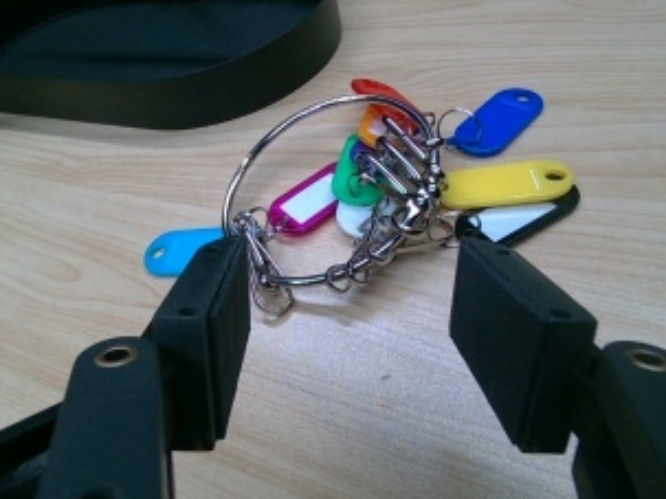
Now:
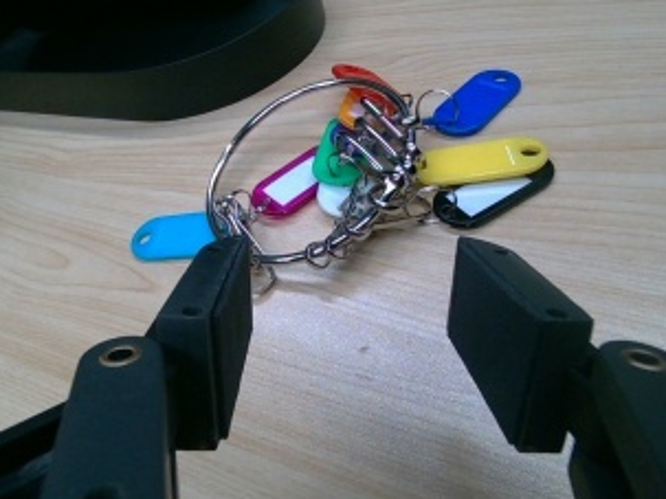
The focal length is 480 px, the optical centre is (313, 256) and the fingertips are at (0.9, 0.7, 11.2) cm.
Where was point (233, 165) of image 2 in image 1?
[249, 179]
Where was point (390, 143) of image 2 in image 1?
[413, 165]
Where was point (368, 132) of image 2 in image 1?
[390, 152]
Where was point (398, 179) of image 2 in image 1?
[423, 203]
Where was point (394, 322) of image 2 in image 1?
[416, 349]
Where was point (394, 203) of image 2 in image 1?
[418, 227]
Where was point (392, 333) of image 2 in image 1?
[414, 361]
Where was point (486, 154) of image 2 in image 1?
[510, 177]
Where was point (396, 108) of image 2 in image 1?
[418, 127]
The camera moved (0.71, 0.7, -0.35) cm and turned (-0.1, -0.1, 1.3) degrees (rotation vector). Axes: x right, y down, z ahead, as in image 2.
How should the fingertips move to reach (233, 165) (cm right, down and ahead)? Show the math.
Match in image 1: (249, 179)
Lens distortion: small
Without the rotation = (249, 179) rotated by (0.1, 0.1, -1.3) degrees = (248, 180)
Shift in x = 248 - 233 = 15 px
Pixels from centre = 248 - 313 = -65 px
Depth = (focal length × move right - pixels from centre × move ahead) / shift = (480 × 0.71 - (-65) × (-0.35)) / 15 = (340.8 - 22.75) / 15 = 318.05 / 15 = 21.2 cm
Right of the camera = (x - centre x) × depth / focal length = (233 - 313) × 21.2 / 480 = -3.5 cm
Down from the camera = (y - centre y) × depth / focal length = (165 - 256) × 21.2 / 480 = -4.0 cm
Offset = (right, down, depth) - fingertips = (-3.5, -4.0, 21.2) - (0.9, 0.7, 11.2) = (-4.4, -4.7, 10.0) cm
Between the fingers? no
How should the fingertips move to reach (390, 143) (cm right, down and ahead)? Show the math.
Match in image 1: (413, 165)
Lens distortion: small
Without the rotation = (413, 165) rotated by (0.1, 0.1, -1.3) degrees = (412, 162)
Shift in x = 412 - 390 = 22 px
Pixels from centre = 412 - 313 = 99 px
Depth = (focal length × move right - pixels from centre × move ahead) / shift = (480 × 0.71 - 99 × (-0.35)) / 22 = (340.8 - (-34.65)) / 22 = 375.45 / 22 = 17.1 cm
Right of the camera = (x - centre x) × depth / focal length = (390 - 313) × 17.1 / 480 = 2.7 cm
Down from the camera = (y - centre y) × depth / focal length = (143 - 256) × 17.1 / 480 = -4.0 cm
Offset = (right, down, depth) - fingertips = (2.7, -4.0, 17.1) - (0.9, 0.7, 11.2) = (1.8, -4.7, 5.9) cm
Between the fingers? no
